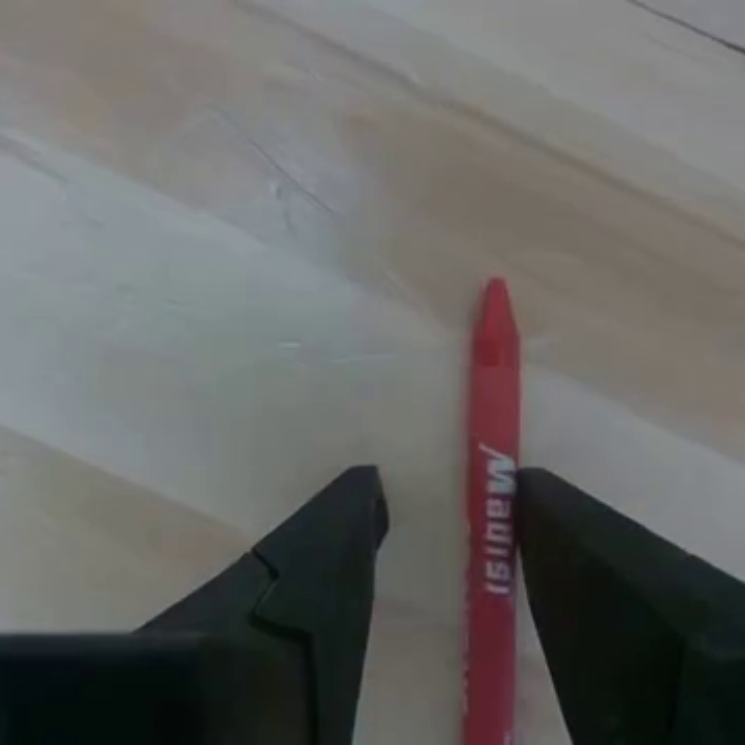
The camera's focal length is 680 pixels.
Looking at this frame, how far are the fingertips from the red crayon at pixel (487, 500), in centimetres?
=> 0.8 centimetres, roughly.
